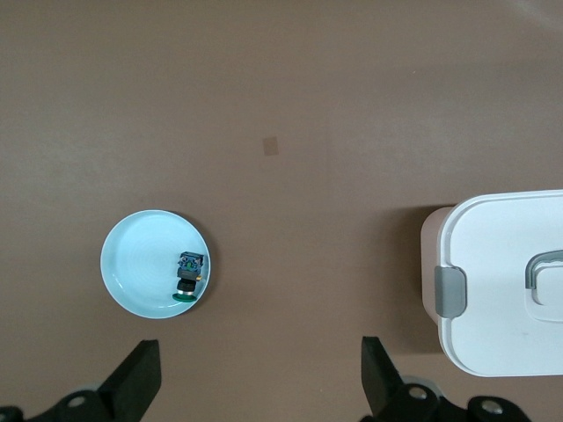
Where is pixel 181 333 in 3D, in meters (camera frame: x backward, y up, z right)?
(-0.597, -0.209, -0.180)

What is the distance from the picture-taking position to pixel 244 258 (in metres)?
0.58

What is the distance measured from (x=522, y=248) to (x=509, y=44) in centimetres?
35.1

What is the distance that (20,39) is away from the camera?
0.56 meters

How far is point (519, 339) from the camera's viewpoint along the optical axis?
435 millimetres

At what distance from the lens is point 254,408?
0.61 meters

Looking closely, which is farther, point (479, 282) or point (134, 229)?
point (134, 229)

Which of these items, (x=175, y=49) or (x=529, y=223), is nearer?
(x=529, y=223)

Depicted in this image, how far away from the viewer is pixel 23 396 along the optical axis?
611 millimetres

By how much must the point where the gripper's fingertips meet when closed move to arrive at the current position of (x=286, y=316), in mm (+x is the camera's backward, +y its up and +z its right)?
(-428, -115, 14)

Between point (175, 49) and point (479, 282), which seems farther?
point (175, 49)

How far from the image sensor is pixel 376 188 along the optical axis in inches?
22.53

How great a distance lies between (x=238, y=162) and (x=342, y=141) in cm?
17.7

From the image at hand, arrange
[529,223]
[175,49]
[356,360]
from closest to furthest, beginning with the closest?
[529,223]
[175,49]
[356,360]

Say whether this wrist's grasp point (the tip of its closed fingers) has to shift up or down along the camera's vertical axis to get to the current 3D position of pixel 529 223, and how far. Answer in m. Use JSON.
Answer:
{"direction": "up", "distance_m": 0.051}

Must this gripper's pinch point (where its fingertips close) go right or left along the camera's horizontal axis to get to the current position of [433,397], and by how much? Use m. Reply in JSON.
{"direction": "right", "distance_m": 0.055}

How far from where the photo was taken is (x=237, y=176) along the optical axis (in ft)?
1.88

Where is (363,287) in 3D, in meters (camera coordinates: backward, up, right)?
(-0.586, -0.124, 0.137)

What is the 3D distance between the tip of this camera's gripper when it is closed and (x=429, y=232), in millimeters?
401

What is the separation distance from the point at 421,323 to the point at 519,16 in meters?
0.53

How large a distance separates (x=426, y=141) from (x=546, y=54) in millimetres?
236

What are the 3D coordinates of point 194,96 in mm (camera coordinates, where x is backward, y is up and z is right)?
(-565, 197, -149)

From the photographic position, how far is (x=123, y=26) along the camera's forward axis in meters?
0.56

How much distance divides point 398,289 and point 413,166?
21.1 cm

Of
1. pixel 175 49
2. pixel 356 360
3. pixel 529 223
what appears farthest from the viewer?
pixel 356 360

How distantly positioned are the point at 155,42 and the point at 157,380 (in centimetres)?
56.9

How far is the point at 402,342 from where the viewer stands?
592 millimetres
